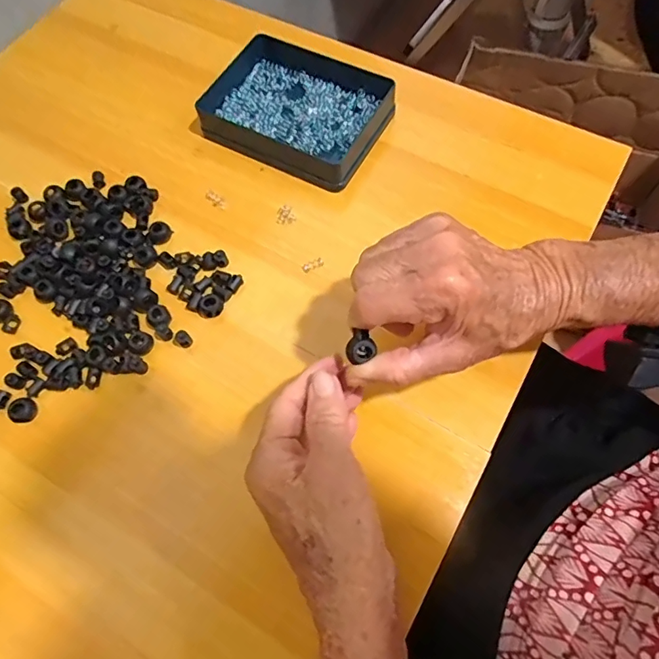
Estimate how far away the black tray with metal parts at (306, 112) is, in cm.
44.2
